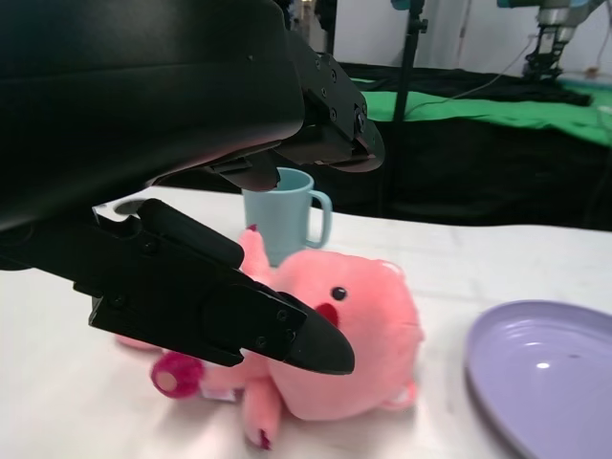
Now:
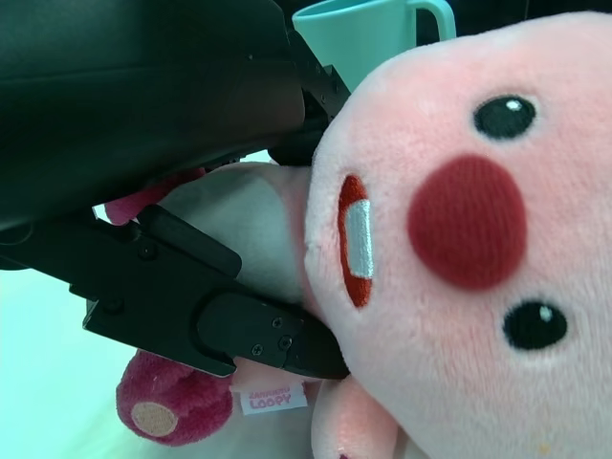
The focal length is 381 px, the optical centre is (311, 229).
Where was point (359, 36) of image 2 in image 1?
[279, 202]
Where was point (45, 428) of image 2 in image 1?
[89, 427]
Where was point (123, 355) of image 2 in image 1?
[131, 386]
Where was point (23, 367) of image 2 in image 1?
[55, 395]
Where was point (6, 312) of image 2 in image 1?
[20, 359]
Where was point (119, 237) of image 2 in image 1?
on the gripper
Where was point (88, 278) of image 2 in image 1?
on the gripper
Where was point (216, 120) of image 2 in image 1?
on the gripper
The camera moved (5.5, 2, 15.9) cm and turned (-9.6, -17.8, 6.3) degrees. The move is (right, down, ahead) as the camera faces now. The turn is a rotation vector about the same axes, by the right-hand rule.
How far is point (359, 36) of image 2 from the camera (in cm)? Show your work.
In image 1: (279, 202)
Lens distortion: small
Corrected for the turn = (279, 202) rotated by (9.6, 17.8, -6.3) degrees = (393, 132)
Shift in y = 132 − 36 = 96 px
Pixels from centre = 132 − 229 = -97 px
Depth = (focal length × move down − pixels from centre × move ahead) / shift = (381 × 2 − (-97) × 15.9) / 96 = (762 − (-1542.3)) / 96 = 2304.3 / 96 = 24.0 cm
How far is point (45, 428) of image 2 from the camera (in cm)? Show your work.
In image 1: (89, 427)
Lens distortion: small
Corrected for the turn = (89, 427) rotated by (9.6, 17.8, -6.3) degrees = (251, 349)
Shift in x = 251 − 45 = 206 px
Pixels from centre = 251 − 311 = -60 px
Depth = (focal length × move right − pixels from centre × move ahead) / shift = (381 × 5.5 − (-60) × 15.9) / 206 = (2095.5 − (-954)) / 206 = 3049.5 / 206 = 14.8 cm
